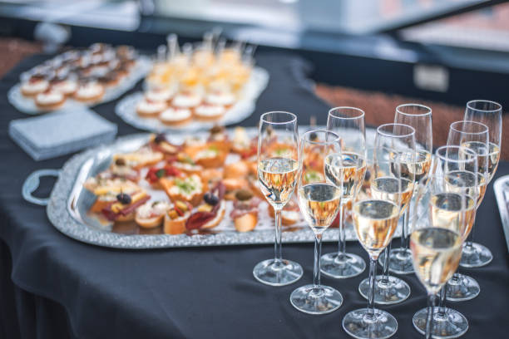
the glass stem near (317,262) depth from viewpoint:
97.2 centimetres.
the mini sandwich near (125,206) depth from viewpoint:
117.2 centimetres.
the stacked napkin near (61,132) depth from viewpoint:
144.9 centimetres.
